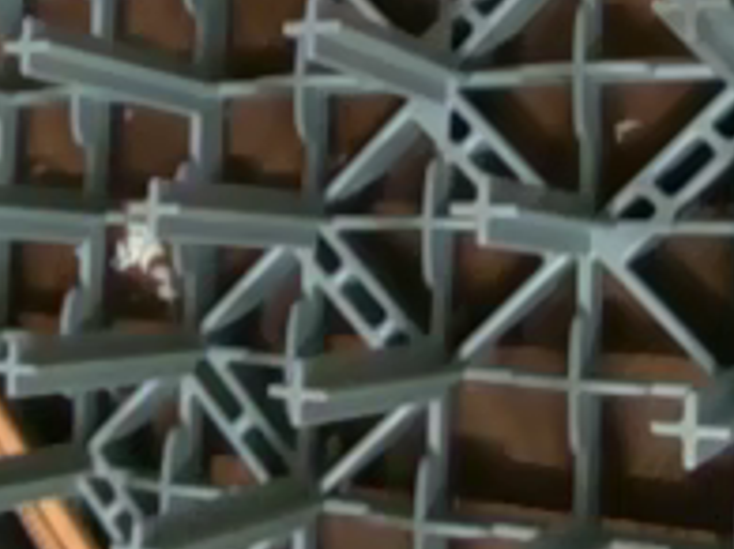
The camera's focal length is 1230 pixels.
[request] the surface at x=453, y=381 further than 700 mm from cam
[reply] Nope.
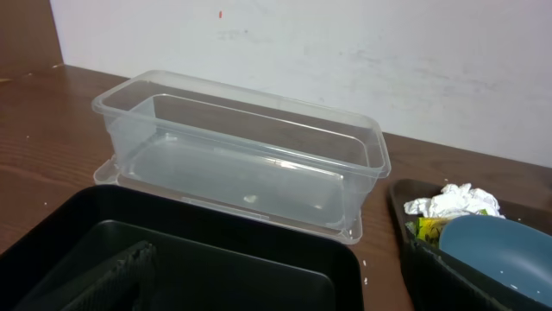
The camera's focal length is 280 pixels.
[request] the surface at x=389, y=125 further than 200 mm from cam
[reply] Yep.
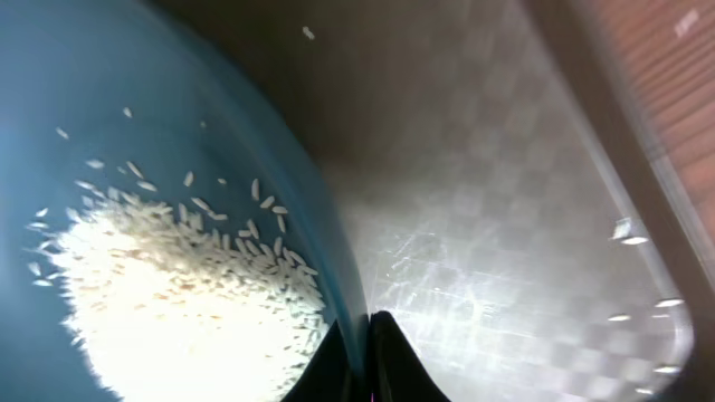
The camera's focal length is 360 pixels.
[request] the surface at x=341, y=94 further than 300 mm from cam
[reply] Nope.
